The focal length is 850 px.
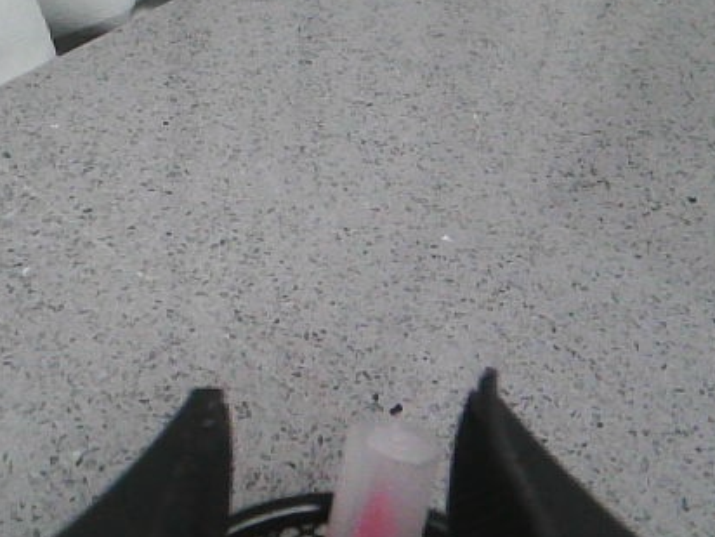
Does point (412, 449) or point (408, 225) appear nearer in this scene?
point (412, 449)

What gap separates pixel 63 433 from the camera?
0.857 feet

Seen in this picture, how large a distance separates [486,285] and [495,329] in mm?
19

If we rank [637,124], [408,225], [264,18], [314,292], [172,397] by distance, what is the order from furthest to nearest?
[264,18], [637,124], [408,225], [314,292], [172,397]

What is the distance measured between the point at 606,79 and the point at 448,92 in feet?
0.261

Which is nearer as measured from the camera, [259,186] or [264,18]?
[259,186]

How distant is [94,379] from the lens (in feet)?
0.899

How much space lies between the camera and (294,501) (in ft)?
0.494

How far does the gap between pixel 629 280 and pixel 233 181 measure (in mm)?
156

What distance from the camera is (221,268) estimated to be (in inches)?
12.13

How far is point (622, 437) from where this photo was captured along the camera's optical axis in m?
0.280

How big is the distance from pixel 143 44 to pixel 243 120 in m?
0.070

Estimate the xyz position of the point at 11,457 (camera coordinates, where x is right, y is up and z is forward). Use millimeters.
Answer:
(-101, -55, 254)

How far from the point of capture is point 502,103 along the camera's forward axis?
1.268 ft

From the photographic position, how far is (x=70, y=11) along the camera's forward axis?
0.412 m

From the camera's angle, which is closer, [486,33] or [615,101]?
[615,101]

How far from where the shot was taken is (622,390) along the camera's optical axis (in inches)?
11.47

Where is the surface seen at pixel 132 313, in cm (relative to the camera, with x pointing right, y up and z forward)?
(-7.6, -1.5, 29.2)

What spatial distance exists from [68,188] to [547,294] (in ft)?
0.606

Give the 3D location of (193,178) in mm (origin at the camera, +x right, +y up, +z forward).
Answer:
(-65, 36, 336)

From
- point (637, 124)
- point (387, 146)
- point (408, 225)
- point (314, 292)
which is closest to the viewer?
point (314, 292)

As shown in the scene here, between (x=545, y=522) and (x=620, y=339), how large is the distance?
234 millimetres

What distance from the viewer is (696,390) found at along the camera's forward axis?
0.965 ft
